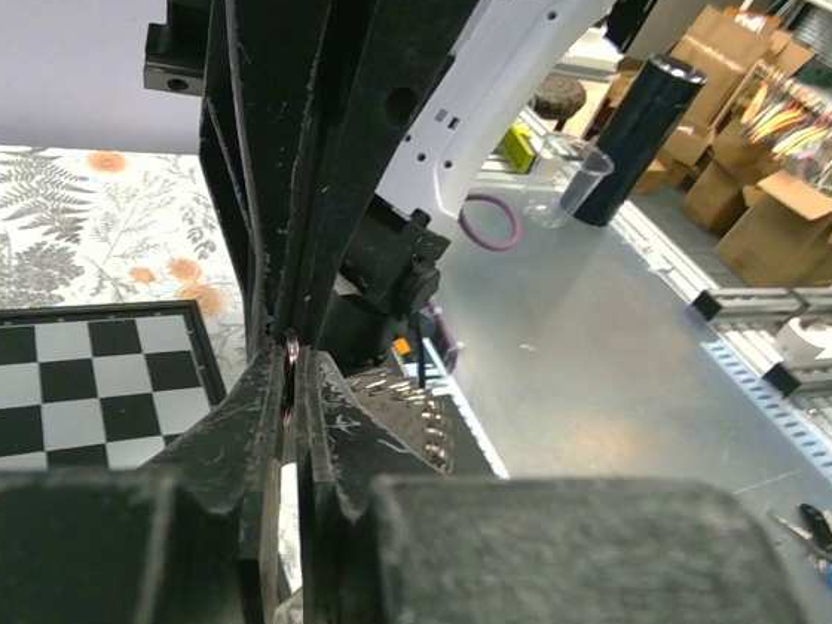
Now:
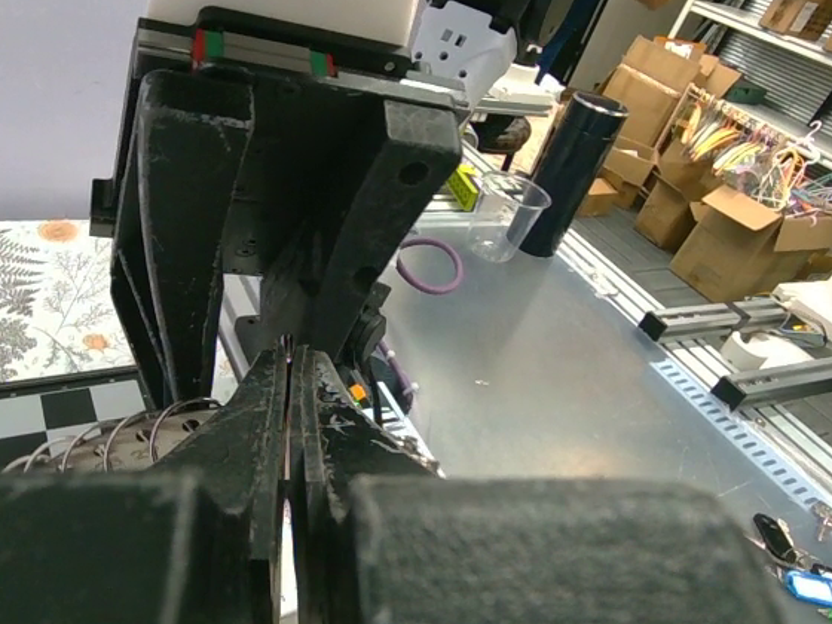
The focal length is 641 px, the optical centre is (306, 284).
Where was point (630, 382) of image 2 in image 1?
[679, 361]
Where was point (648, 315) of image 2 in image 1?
[703, 294]
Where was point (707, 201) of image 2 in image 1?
[762, 186]
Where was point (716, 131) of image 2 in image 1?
[780, 113]
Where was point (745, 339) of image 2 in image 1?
[802, 327]
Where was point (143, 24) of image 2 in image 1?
out of view
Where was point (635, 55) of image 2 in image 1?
[701, 27]
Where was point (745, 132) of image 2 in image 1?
[811, 116]
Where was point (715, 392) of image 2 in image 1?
[767, 378]
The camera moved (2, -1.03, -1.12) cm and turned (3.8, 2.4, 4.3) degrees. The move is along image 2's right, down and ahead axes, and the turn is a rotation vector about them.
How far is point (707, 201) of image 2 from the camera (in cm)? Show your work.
Same point in image 1: (762, 186)
Lens distortion: small
With the camera's turn undone = (762, 186) rotated by (-3.8, -2.4, -4.3) degrees = (712, 200)
Shift in x = 712 - 707 = 5 px, too small to triangulate
Depth by eye ≈ 259.1 cm
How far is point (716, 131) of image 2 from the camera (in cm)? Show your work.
Same point in image 1: (780, 113)
Lens distortion: small
With the camera's turn undone = (780, 113) rotated by (-3.8, -2.4, -4.3) degrees = (721, 130)
Shift in x = 721 - 716 = 5 px, too small to triangulate
Depth by eye ≈ 297.2 cm
